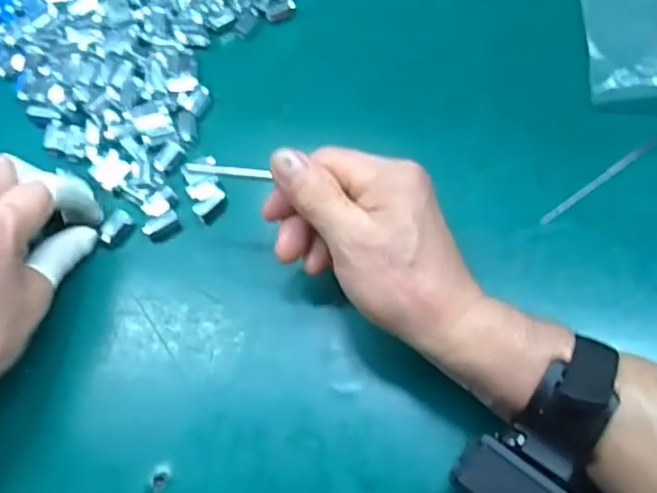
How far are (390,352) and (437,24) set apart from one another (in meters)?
0.258

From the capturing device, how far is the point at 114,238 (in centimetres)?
42.2

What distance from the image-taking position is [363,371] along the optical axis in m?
0.385

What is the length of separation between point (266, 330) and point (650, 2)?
1.190ft

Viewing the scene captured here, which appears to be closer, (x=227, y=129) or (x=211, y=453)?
(x=211, y=453)

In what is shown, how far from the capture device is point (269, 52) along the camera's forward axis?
0.482 m

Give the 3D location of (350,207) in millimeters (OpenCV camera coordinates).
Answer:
(12, -20, 336)

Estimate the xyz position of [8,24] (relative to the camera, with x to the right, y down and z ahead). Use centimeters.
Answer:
(-22.6, -15.9, 49.3)

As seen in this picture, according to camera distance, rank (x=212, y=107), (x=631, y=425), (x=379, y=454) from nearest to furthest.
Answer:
1. (x=631, y=425)
2. (x=379, y=454)
3. (x=212, y=107)

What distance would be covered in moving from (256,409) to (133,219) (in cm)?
14.2

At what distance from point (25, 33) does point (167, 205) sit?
17.8cm

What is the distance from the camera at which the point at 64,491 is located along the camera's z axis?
14.57 inches

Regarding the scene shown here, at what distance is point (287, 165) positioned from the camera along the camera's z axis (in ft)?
1.119

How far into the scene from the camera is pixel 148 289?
1.355 feet

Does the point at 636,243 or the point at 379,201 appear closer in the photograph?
the point at 379,201

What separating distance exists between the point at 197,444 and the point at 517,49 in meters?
0.339

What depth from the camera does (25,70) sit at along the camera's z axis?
1.560ft

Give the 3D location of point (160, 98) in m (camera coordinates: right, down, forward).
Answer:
(-0.111, -0.100, 0.456)

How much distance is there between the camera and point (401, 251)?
32.3 centimetres

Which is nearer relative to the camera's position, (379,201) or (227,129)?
(379,201)

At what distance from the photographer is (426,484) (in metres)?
0.358

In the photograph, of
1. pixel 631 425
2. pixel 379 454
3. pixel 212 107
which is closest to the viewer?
pixel 631 425

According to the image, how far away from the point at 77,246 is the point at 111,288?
3.1 cm
